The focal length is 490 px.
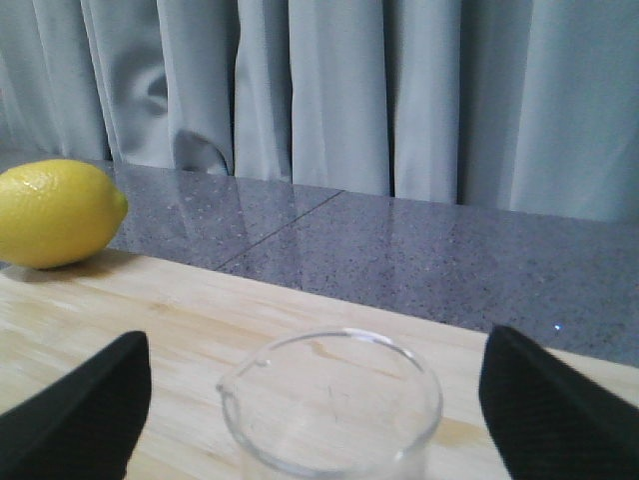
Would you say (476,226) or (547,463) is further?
(476,226)

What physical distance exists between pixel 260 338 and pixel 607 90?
1.121 ft

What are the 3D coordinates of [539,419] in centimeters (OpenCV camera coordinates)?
(4.0, 3.5, 9.1)

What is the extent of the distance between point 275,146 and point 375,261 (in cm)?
24.8

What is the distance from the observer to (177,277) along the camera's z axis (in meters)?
0.301

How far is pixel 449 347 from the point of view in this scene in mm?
224

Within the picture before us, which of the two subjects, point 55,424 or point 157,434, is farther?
point 157,434

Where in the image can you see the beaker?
(331, 405)

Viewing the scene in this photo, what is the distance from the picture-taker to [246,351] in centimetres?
22.7

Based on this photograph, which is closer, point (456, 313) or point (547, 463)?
point (547, 463)

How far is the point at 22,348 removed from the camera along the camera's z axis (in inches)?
9.26

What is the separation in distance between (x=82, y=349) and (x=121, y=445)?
0.156m

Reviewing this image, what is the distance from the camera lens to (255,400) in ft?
0.641

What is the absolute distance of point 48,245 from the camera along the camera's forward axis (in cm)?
29.0

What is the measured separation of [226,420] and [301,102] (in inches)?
15.57

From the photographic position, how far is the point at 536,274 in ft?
1.085

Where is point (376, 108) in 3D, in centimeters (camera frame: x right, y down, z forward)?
(5.4, -12.1, 48.9)

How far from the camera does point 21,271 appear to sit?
12.32 inches
